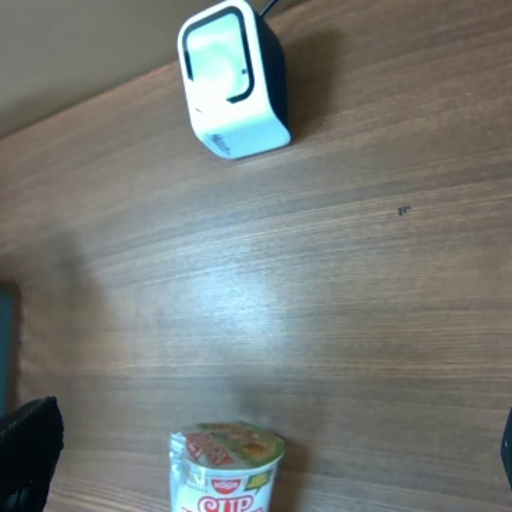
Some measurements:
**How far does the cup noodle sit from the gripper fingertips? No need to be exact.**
approximately 12 inches

